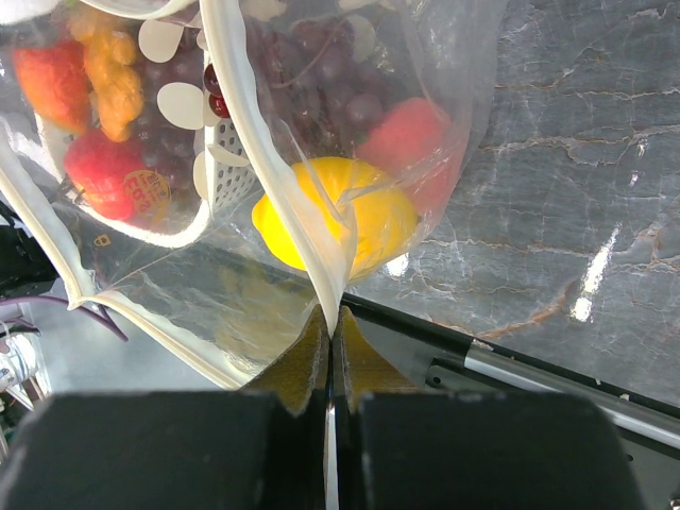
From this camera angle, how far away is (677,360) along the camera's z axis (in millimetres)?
264

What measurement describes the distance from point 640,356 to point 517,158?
0.15 m

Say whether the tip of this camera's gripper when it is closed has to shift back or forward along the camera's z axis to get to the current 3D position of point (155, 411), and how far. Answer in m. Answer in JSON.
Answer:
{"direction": "back", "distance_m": 0.117}

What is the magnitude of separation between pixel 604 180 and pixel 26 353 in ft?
3.35

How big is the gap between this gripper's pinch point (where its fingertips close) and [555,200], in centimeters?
19.7

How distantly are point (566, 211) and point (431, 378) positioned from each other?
0.17 m

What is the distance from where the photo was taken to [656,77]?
0.740 ft

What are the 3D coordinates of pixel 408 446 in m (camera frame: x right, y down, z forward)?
(0.005, 0.014, 0.030)

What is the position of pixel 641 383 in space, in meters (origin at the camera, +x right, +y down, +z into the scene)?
(0.206, 0.086, 0.279)

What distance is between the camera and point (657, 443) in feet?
0.92

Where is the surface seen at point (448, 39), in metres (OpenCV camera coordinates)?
(0.071, -0.139, 0.265)

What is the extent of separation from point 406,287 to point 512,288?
0.08 metres

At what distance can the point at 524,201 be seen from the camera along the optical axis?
281mm

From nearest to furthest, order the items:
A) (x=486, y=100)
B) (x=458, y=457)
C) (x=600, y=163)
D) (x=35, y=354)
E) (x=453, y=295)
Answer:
(x=458, y=457) < (x=600, y=163) < (x=486, y=100) < (x=453, y=295) < (x=35, y=354)

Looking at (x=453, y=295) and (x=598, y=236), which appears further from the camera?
(x=453, y=295)

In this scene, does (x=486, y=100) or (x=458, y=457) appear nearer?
(x=458, y=457)

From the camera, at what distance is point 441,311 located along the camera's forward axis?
0.34 m

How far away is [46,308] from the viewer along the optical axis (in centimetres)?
75.5

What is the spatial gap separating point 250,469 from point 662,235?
0.30 m

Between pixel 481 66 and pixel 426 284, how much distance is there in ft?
0.54

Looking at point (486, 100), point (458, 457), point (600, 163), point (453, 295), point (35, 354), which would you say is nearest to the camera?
point (458, 457)

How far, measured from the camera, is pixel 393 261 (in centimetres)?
34.8

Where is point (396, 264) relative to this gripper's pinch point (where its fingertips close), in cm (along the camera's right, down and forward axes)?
(5.1, -1.4, 19.9)

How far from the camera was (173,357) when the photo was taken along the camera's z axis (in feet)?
1.89

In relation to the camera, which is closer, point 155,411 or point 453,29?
point 155,411

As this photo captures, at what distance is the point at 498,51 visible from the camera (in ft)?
0.85

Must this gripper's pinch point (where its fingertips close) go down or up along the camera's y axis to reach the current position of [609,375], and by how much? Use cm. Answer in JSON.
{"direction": "down", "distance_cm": 6.3}
